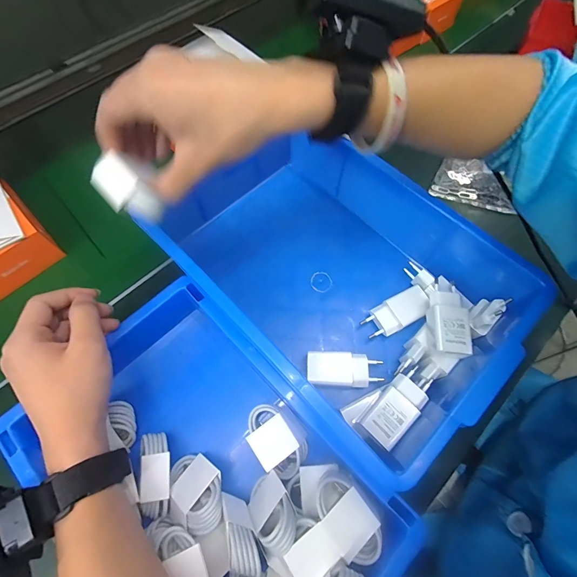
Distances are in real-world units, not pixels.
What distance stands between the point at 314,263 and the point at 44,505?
32.3 cm

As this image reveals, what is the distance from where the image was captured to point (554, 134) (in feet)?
0.745

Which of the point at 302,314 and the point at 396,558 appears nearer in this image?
the point at 396,558

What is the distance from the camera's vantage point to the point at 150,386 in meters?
0.338

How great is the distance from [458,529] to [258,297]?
300 millimetres

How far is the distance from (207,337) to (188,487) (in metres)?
0.143

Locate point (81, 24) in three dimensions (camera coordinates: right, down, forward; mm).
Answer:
(-592, -756, 924)

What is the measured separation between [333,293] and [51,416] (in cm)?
29.1

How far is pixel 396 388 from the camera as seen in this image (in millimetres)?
305

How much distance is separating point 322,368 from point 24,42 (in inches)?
49.72

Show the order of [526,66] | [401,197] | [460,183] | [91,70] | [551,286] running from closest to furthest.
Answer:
[526,66], [551,286], [401,197], [460,183], [91,70]

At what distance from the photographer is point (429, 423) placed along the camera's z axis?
0.293 m

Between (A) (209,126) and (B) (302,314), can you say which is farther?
(B) (302,314)

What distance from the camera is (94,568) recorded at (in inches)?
7.86

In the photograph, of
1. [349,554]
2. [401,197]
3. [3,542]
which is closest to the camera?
[3,542]

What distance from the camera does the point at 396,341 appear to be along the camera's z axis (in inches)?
14.45

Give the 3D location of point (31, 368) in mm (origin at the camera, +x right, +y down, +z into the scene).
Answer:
(-189, 59, 237)

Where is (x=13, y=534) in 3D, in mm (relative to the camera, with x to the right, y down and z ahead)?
(-165, 148, 194)

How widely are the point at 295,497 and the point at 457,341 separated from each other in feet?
0.682

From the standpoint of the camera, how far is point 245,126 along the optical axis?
0.694 feet

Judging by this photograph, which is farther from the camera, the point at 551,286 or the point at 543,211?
the point at 551,286

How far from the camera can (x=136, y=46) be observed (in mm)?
658

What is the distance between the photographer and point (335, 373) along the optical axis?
33.4 cm
